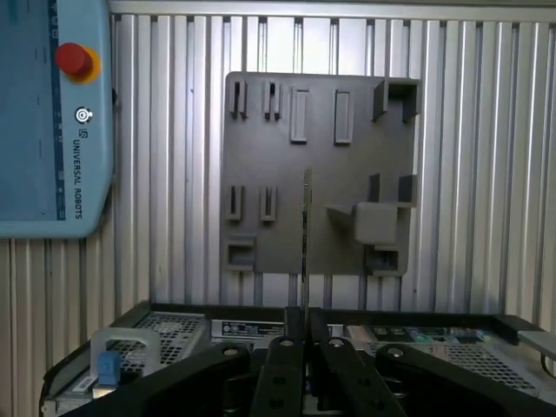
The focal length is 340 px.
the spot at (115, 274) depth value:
0.38 m.
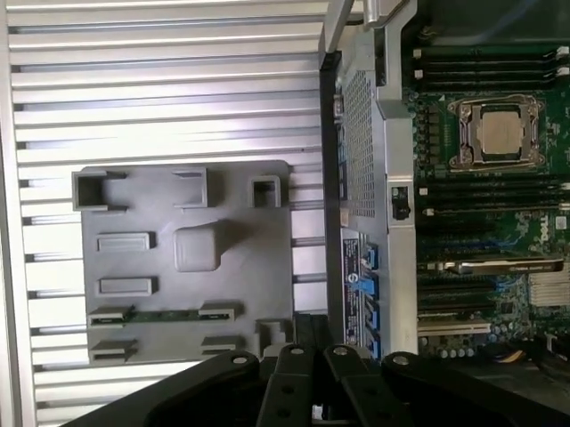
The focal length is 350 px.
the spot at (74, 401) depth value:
0.38 m.
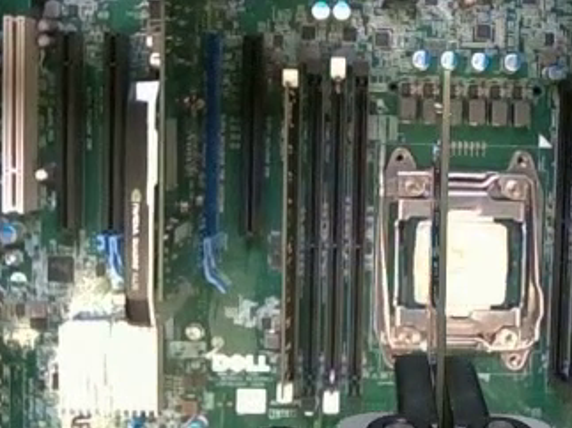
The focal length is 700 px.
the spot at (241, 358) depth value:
0.33 m.
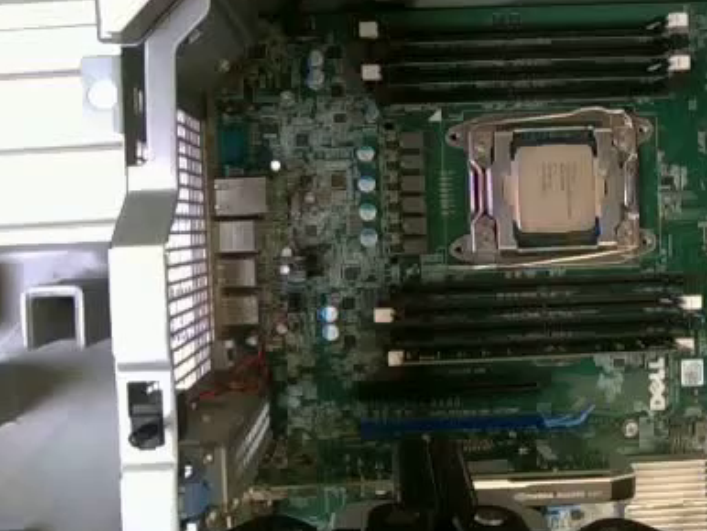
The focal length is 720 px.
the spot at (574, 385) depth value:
0.36 m.
